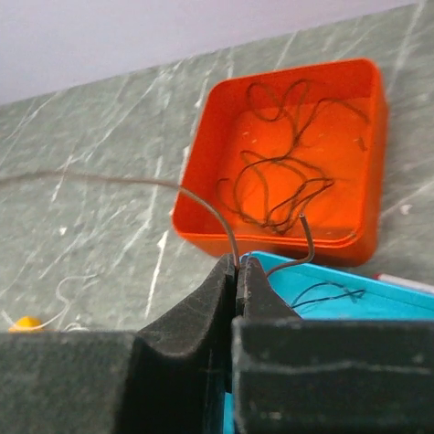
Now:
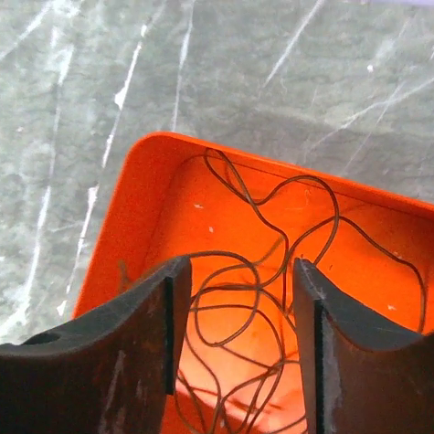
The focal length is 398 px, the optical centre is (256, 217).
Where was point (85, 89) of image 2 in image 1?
[178, 107]
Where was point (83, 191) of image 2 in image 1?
[181, 151]
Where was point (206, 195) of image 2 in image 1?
[249, 127]
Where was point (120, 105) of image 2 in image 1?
[198, 107]
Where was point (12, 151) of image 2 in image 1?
[138, 147]
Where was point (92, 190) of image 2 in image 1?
[186, 149]
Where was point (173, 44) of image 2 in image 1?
[224, 72]
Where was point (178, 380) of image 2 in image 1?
[245, 219]
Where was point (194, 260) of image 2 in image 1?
[246, 158]
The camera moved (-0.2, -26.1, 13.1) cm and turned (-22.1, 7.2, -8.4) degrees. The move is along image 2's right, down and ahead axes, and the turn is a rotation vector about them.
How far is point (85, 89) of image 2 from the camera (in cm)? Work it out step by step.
In image 1: (178, 107)
Lens distortion: small
Without the rotation = (178, 107) rotated by (22.1, -7.2, 8.4) degrees = (135, -116)
Parallax in y = -116 - 89 = -205 px
Pixels from centre = -116 - 217 = -333 px
Depth = (focal length × move down - pixels from centre × move ahead) / parallax = (398 × (-26.1) - (-333) × 13.1) / (-205) = (-10387.8 - (-4362.3)) / (-205) = -6025.5 / (-205) = 29.4 cm
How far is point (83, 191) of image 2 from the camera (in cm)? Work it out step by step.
In image 1: (181, 151)
Lens distortion: small
Without the rotation = (181, 151) rotated by (22.1, -7.2, 8.4) degrees = (135, -50)
Parallax in y = -50 - 191 = -241 px
Pixels from centre = -50 - 217 = -267 px
Depth = (focal length × move down - pixels from centre × move ahead) / parallax = (398 × (-26.1) - (-267) × 13.1) / (-241) = (-10387.8 - (-3497.7)) / (-241) = -6890.1 / (-241) = 28.6 cm
